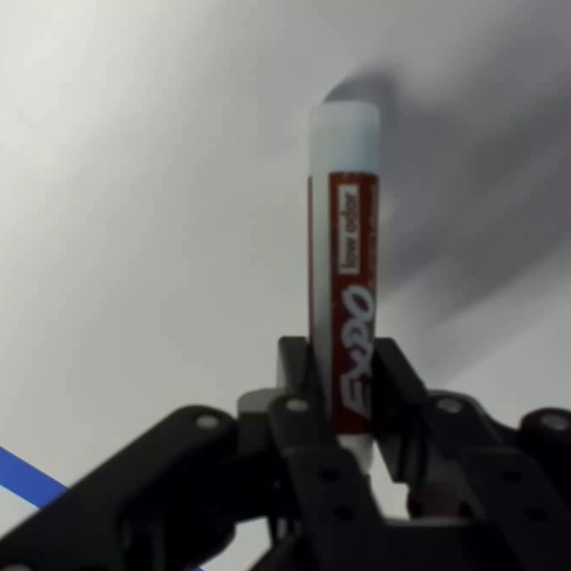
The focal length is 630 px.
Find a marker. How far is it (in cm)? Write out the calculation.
Pixel: (342, 142)
Opposite edges: (309, 285), (376, 286)
Size in pixels = √((376 - 309)² + (286 - 285)²) = 67 px
Physical size ≈ 1.6 cm
Depth = focal length · physical size / size in pixels = 630 · 1.6 / 67 = 15.0 cm
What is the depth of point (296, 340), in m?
0.163
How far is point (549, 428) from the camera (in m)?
0.118
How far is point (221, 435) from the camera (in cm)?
11.7
